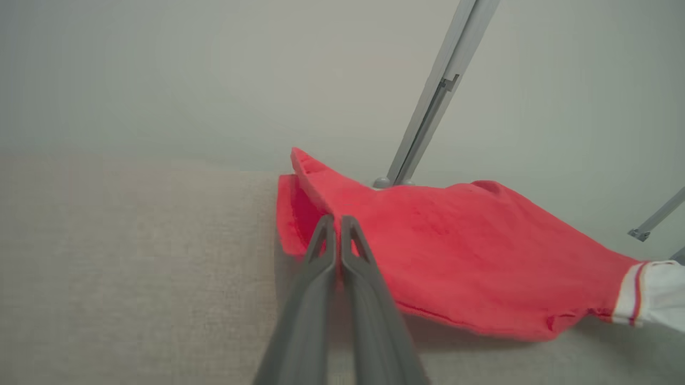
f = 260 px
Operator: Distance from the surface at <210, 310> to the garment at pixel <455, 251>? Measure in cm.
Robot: 19.8
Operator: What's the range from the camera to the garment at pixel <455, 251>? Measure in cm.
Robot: 23.5
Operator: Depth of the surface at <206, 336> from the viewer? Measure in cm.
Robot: 14.0
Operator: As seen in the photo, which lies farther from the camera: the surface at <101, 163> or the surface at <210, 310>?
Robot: surface at <101, 163>
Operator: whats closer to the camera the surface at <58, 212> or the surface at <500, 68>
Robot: surface at <58, 212>
